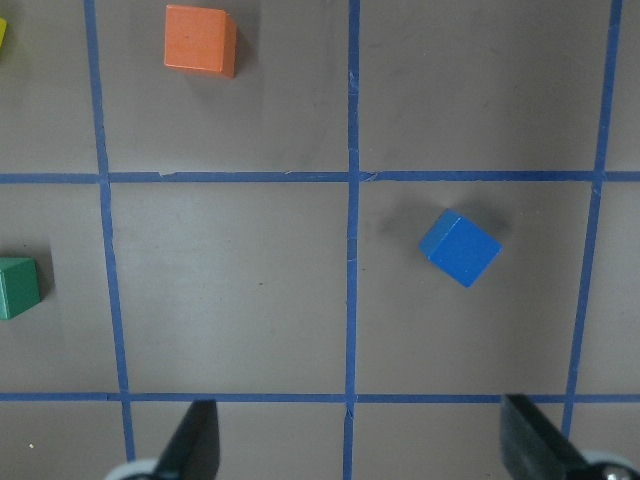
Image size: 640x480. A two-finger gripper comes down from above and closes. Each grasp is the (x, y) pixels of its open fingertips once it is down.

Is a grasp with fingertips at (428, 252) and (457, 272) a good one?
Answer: No

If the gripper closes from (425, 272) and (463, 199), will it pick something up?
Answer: Yes

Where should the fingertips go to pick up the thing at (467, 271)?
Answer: [[436, 271], [477, 219]]

